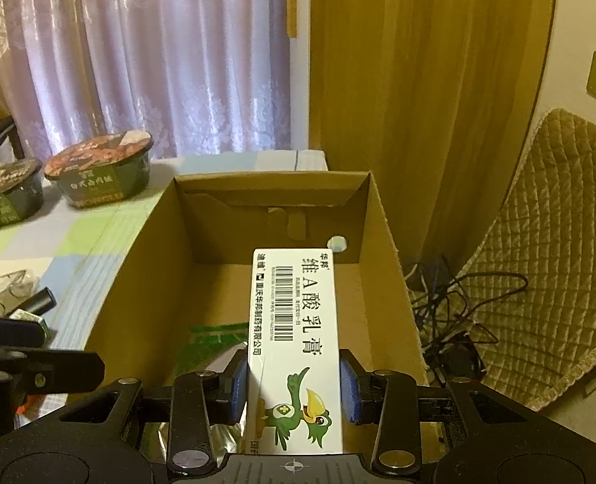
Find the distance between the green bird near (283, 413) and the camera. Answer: Somewhere near 114mm.
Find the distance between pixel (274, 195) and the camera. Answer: Somewhere near 364mm.
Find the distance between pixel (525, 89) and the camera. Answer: Somewhere near 588mm.
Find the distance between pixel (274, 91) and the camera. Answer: Somewhere near 1370mm.
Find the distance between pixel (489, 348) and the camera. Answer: Somewhere near 661mm.
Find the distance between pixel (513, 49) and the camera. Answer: Somewhere near 534mm.
